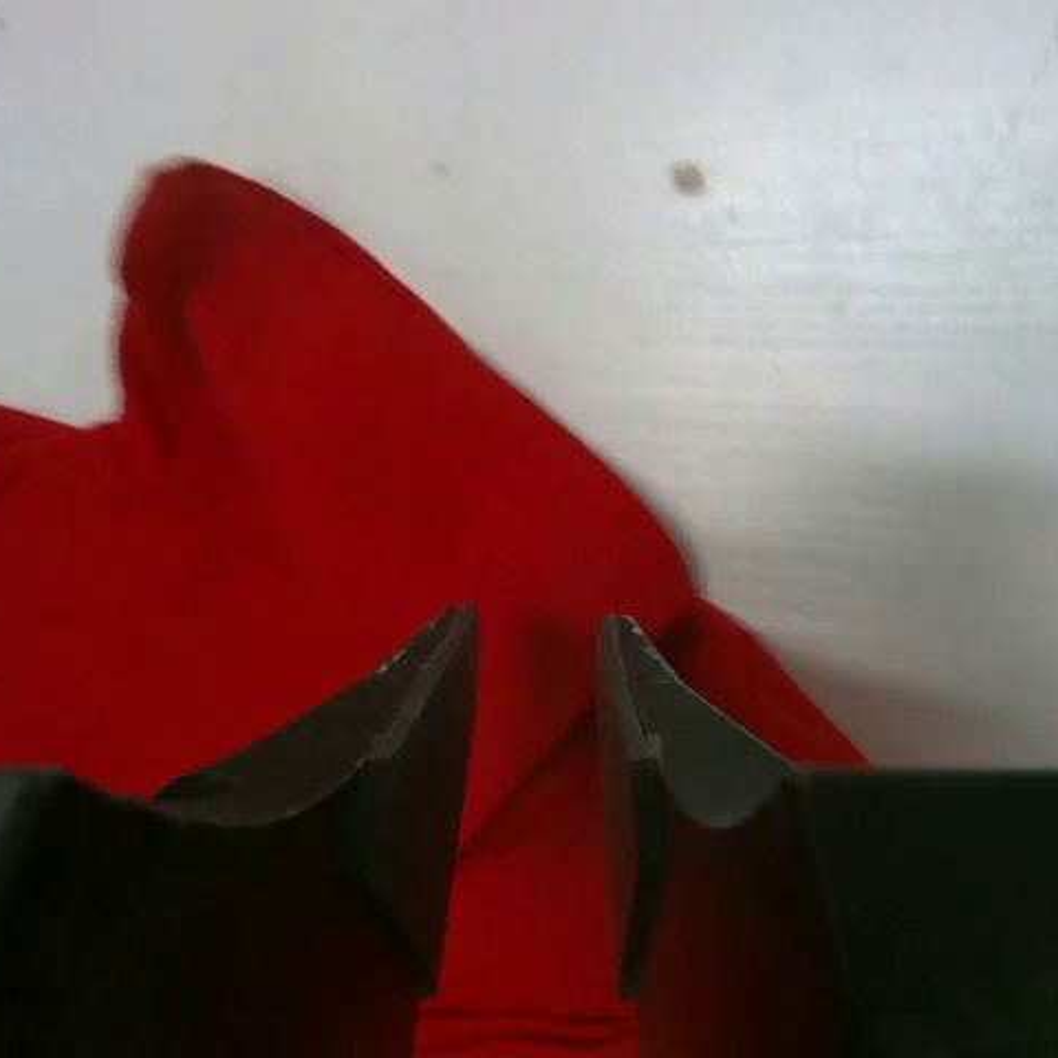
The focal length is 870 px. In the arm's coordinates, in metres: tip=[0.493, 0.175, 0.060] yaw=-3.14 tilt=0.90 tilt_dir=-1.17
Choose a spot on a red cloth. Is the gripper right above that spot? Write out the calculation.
Red cloth: pixel (115, 600)
Going straight down, the gripper lands at: (606, 612)
Gap right in the picture ≈ -0.158 m
Gap up in the picture ≈ -0.010 m
Picture right, in the arm's axes = (cos(yaw), sin(yaw)) = (cos(-3.14), sin(-3.14)) = (-1.000, -0.002)
Picture up, in the arm's axes = (-sin(yaw), cos(yaw)) = (0.002, -1.000)
Move = gap right × picture right + gap up × picture up = -0.158 × (-1.000, -0.002) + (-0.010) × (0.002, -1.000) = (0.158, 0.010) m
Goal = tip + move = (0.493, 0.175) + (0.158, 0.010) = (0.651, 0.185) m
Length of the move = √(0.158² + 0.010²) = 0.158 m
Lined up (within 0.02 m)? 0.158 ≥ 0.02, so no
